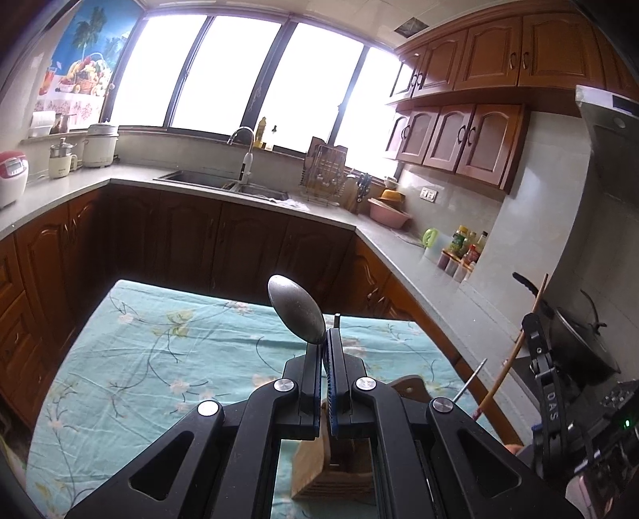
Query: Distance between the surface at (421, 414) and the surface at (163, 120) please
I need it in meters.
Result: Estimated: 2.135 m.
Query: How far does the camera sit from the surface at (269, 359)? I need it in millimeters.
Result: Depth: 389 mm.
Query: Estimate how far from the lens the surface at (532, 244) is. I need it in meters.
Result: I'd estimate 0.640 m.
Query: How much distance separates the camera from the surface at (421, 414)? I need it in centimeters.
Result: The depth is 6.2 cm.
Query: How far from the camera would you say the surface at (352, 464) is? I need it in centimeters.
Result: It's about 16.4 cm away.
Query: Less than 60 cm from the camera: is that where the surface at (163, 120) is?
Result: no
